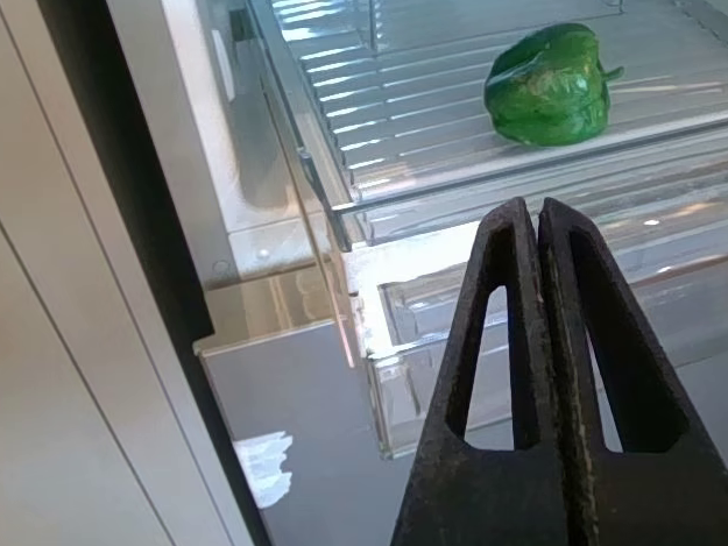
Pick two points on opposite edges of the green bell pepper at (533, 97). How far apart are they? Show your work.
Real size ≈ 8.3 cm
Edge pixels: (490, 117), (603, 67)
Size in pixels = √((603 - 490)² + (117 - 67)²) = 124 px
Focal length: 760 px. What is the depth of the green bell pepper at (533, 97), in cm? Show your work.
Depth = focal length · real size / size in pixels = 760 · 8.3 / 124 = 50.9 cm
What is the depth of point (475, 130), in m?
0.57
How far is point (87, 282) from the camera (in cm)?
53.5
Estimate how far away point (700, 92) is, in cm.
63.4
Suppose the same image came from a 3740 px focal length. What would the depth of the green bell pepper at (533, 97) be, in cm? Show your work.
Depth = focal length · real size / size in pixels = 3740 · 8.3 / 124 = 250.3 cm
